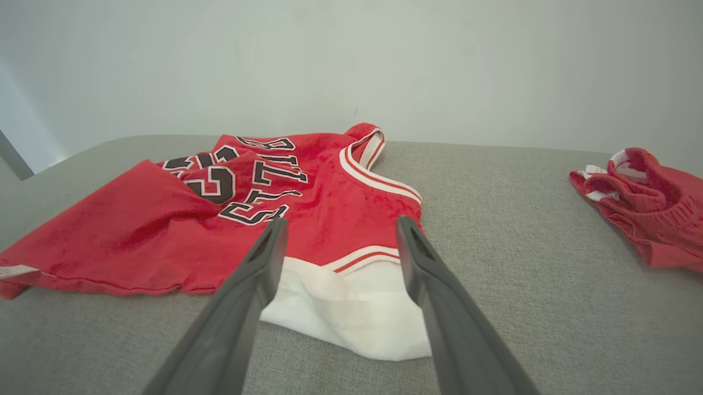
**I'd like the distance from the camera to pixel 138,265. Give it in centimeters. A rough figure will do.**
23 centimeters.

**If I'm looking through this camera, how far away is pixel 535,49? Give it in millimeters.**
467 millimeters.

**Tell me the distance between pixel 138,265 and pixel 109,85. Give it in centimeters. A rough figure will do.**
81 centimeters.

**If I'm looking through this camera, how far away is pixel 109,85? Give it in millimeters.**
715 millimeters.

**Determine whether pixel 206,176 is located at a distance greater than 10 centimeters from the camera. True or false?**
True.

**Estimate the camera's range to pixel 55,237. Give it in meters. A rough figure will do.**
0.23 meters.

